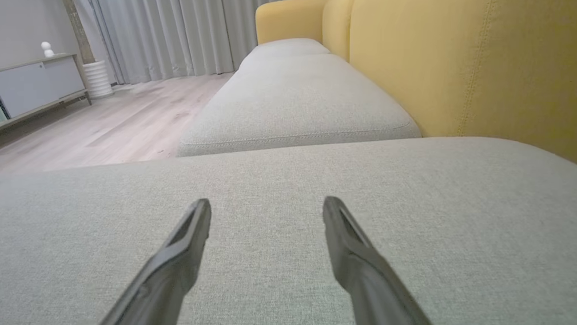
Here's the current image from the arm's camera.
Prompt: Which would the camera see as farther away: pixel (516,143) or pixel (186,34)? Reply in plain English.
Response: pixel (186,34)

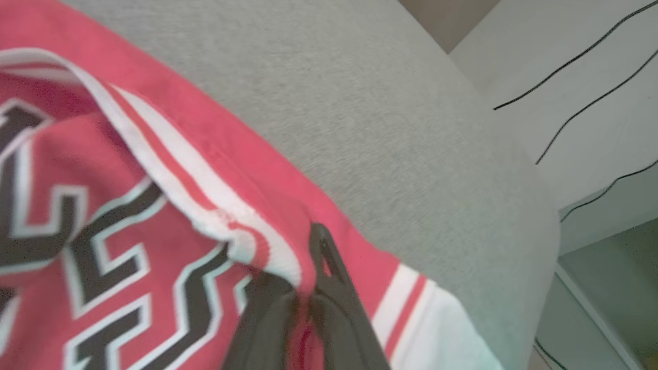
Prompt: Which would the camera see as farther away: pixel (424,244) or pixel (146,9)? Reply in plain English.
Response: pixel (424,244)

